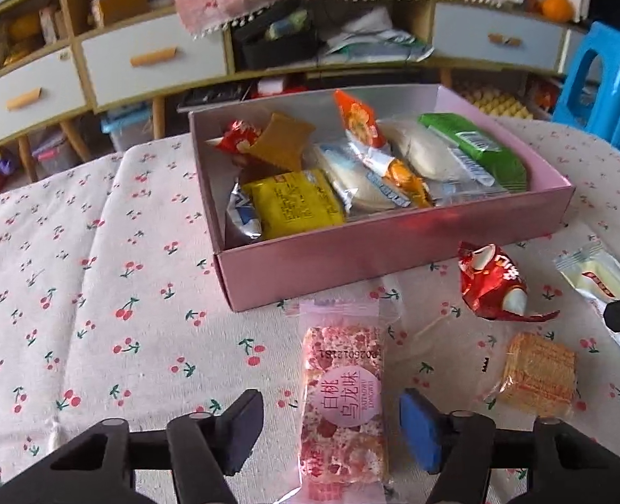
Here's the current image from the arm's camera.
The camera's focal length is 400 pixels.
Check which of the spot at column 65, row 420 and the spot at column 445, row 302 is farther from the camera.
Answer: the spot at column 445, row 302
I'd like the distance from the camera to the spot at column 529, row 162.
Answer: approximately 27.8 centimeters
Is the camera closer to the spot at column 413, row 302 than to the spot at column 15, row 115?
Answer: yes
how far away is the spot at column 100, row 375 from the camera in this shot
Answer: approximately 18.9 centimeters
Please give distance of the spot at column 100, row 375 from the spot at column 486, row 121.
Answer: approximately 35.2 centimeters
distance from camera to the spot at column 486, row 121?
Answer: approximately 31.7 centimeters
